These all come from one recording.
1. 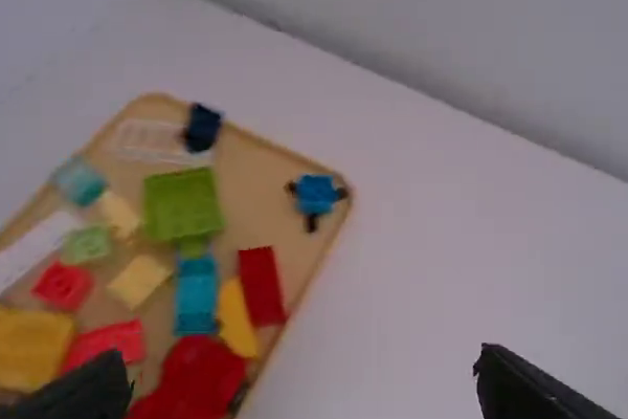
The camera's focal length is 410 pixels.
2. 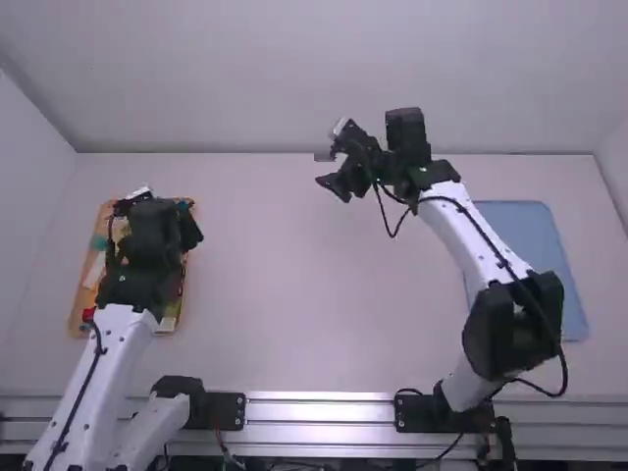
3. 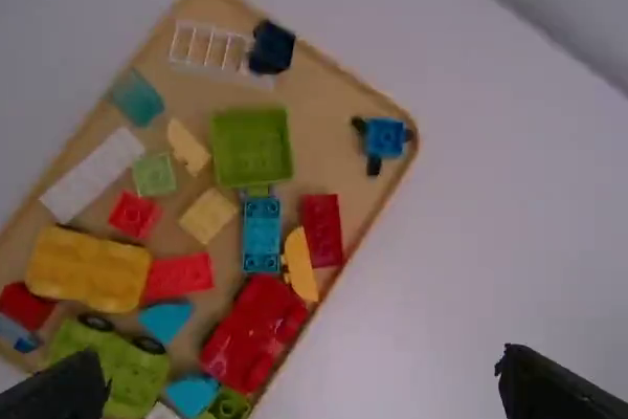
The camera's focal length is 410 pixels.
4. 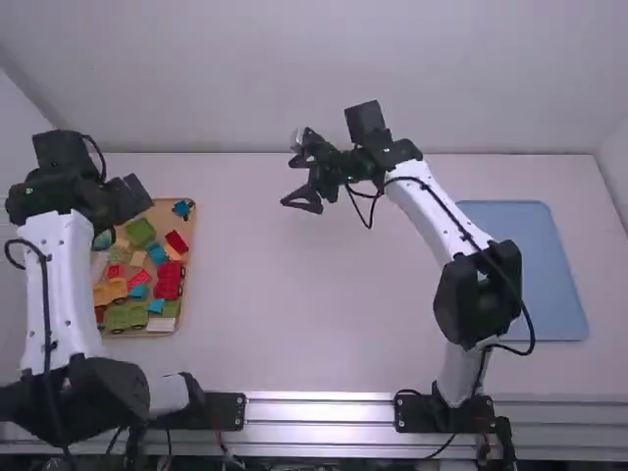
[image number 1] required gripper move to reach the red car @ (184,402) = 8 centimeters to the left; 17 centimeters down; 13 centimeters forward
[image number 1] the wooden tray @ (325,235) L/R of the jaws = right
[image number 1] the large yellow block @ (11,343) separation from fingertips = 31 centimeters
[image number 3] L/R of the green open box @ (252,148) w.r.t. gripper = left
